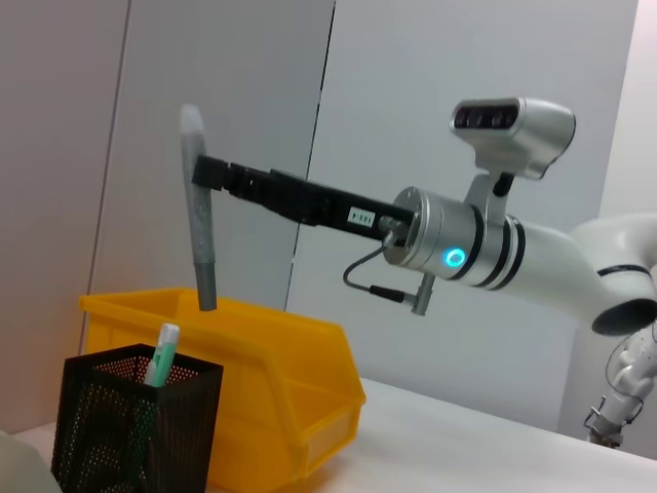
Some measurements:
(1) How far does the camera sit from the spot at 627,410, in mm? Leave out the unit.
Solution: 1895
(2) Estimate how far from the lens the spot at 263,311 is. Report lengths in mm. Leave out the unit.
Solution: 604
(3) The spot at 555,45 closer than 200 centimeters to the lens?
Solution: yes
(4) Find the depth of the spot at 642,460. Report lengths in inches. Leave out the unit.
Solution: 28.5
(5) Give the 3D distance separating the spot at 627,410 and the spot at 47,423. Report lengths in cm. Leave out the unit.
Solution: 179.9
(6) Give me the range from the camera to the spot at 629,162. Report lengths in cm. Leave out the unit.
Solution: 233.4
